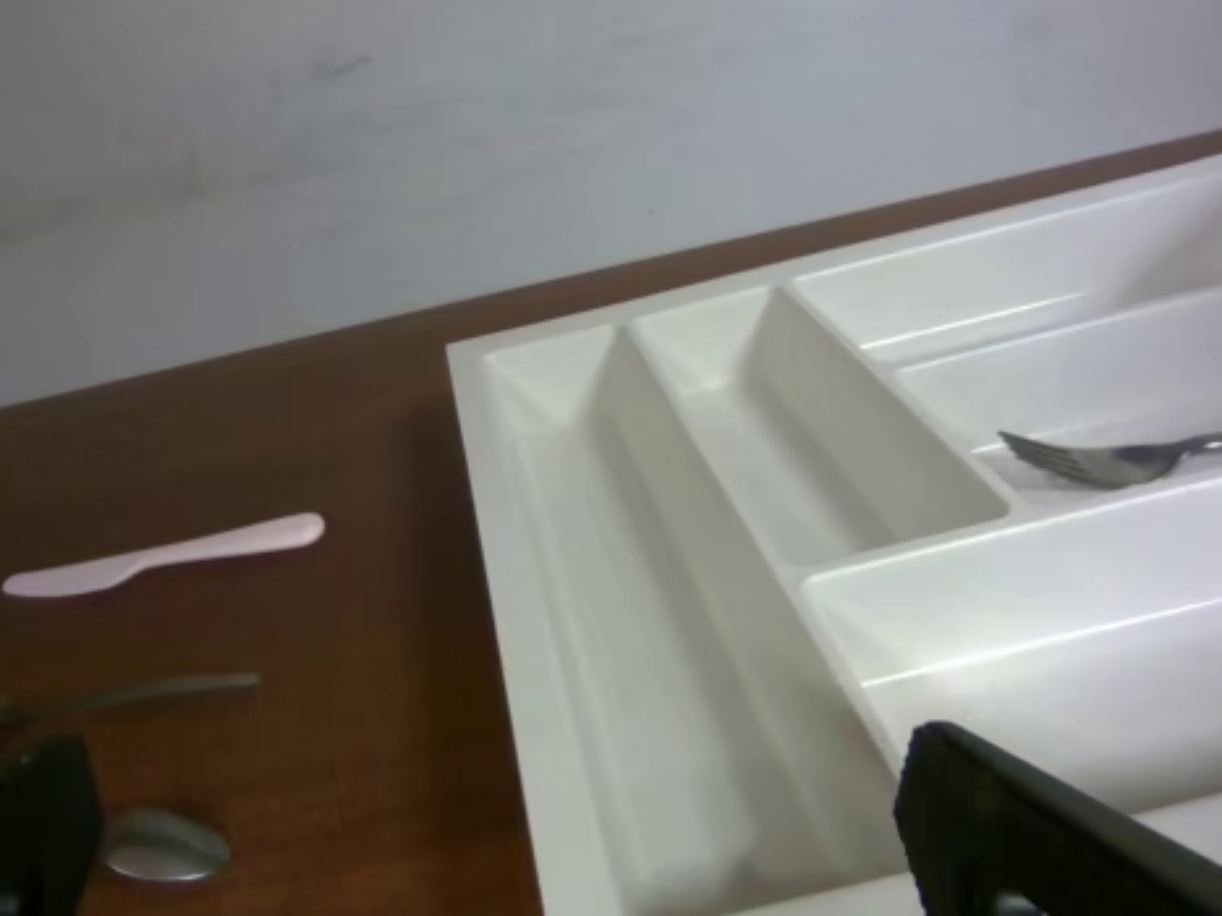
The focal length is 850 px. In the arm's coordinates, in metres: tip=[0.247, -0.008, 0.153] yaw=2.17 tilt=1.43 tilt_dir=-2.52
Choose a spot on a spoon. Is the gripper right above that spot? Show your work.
Spoon: pixel (163, 849)
Spot straight below the gripper: below the image
Error right in the image ≈ -0.144 m
Error up in the image ≈ 0.101 m
Image right, in the arm's axes = (cos(yaw), sin(yaw)) = (cos(2.17), sin(2.17)) = (-0.564, 0.826)
Image up, in the arm's axes = (-sin(yaw), cos(yaw)) = (-0.826, -0.564)
Move = error right × image right + error up × image up = -0.144 × (-0.564, 0.826) + 0.101 × (-0.826, -0.564) = (-0.002, -0.176) m
Target = tip + move = (0.247, -0.008) + (-0.002, -0.176) = (0.245, -0.184) m
Distance to move = √((-0.002)² + (-0.176)²) = 0.176 m
Lined up (within 0.02 m)? 0.176 ≥ 0.02, so no
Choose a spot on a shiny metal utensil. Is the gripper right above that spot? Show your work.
Shiny metal utensil: pixel (1045, 456)
Spot straight below the gripper: below the image
Error right in the image ≈ 0.200 m
Error up in the image ≈ 0.233 m
Image right, in the arm's axes = (cos(yaw), sin(yaw)) = (cos(2.17), sin(2.17)) = (-0.564, 0.826)
Image up, in the arm's axes = (-sin(yaw), cos(yaw)) = (-0.826, -0.564)
Move = error right × image right + error up × image up = 0.200 × (-0.564, 0.826) + 0.233 × (-0.826, -0.564) = (-0.305, 0.034) m
Target = tip + move = (0.247, -0.008) + (-0.305, 0.034) = (-0.058, 0.026) m
Distance to move = √((-0.305)² + 0.034²) = 0.307 m
Lined up (within 0.02 m)? 0.307 ≥ 0.02, so no
